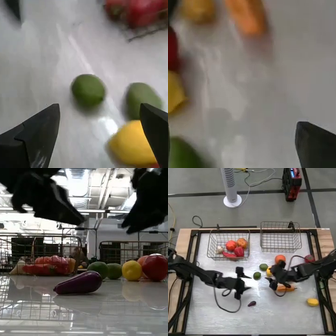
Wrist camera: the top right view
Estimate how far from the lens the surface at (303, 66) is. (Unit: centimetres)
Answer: 26.7
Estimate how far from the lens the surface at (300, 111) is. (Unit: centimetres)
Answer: 24.1
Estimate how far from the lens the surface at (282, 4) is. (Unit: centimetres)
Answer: 32.7
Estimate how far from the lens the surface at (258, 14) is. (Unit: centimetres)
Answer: 27.1
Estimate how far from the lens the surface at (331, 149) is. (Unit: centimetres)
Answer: 8.4
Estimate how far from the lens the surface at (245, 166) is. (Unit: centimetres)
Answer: 22.5
